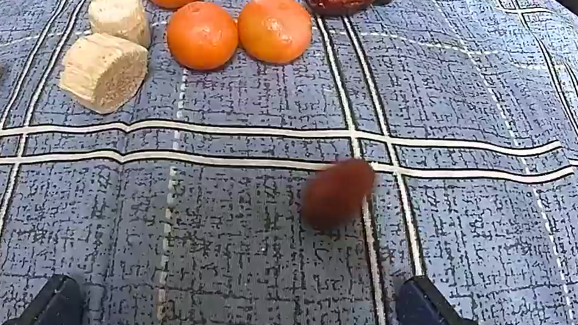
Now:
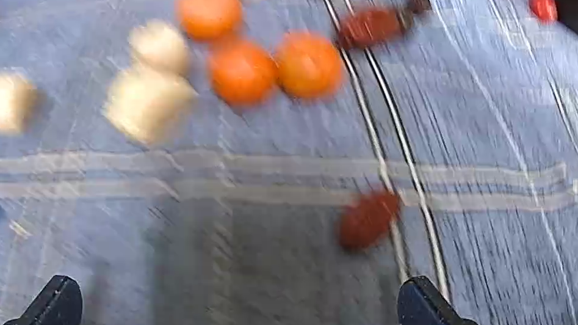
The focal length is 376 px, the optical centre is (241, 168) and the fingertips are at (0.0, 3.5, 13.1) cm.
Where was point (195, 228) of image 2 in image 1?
[143, 199]
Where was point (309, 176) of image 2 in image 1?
[270, 144]
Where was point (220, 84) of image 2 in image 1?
[180, 50]
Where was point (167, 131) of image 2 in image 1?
[122, 99]
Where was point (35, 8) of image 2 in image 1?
out of view
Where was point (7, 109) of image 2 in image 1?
out of view
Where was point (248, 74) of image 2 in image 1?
[209, 38]
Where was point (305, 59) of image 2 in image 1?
[272, 23]
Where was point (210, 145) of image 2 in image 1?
[166, 113]
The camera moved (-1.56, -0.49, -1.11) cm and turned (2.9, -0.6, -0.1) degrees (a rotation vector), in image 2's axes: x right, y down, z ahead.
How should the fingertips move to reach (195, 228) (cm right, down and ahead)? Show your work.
Same point in image 1: (143, 199)
Lens distortion: small
Without the rotation = (143, 199) rotated by (-2.9, 0.6, 0.1) degrees = (147, 218)
Shift in x = 147 − 195 = -48 px
Pixels from centre = 147 − 241 = -94 px
Depth = (focal length × move right − pixels from centre × move ahead) ÷ shift = (376 × (-1.56) − (-94) × (-1.11)) ÷ (-48) = (-586.56 − 104.34) ÷ (-48) = -690.9 ÷ (-48) = 14.4 cm
Right of the camera = (x − centre x) × depth ÷ focal length = (195 − 241) × 14.4 ÷ 376 = -1.8 cm
Down from the camera = (y − centre y) × depth ÷ focal length = (228 − 168) × 14.4 ÷ 376 = 2.3 cm
Offset = (right, down, depth) − fingertips = (-1.8, 2.3, 14.4) − (0.0, 3.5, 13.1) = (-1.8, -1.2, 1.3) cm
If I closed now, would that point be between the fingertips? no
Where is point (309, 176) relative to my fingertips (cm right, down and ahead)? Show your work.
Same point in image 1: (270, 144)
Lens distortion: small
Without the rotation = (270, 144) rotated by (-2.9, 0.6, 0.1) degrees = (274, 163)
Shift in x = 274 − 309 = -35 px
Pixels from centre = 274 − 241 = 33 px
Depth = (focal length × move right − pixels from centre × move ahead) ÷ shift = (376 × (-1.56) − 33 × (-1.11)) ÷ (-35) = (-586.56 − (-36.63)) ÷ (-35) = -549.93 ÷ (-35) = 15.7 cm
Right of the camera = (x − centre x) × depth ÷ focal length = (309 − 241) × 15.7 ÷ 376 = 2.8 cm
Down from the camera = (y − centre y) × depth ÷ focal length = (176 − 168) × 15.7 ÷ 376 = 0.3 cm
Offset = (right, down, depth) − fingertips = (2.8, 0.3, 15.7) − (0.0, 3.5, 13.1) = (2.8, -3.2, 2.6) cm
If I closed now, would that point be between the fingertips? no
